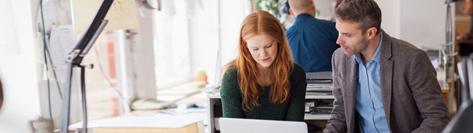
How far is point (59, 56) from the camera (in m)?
2.654
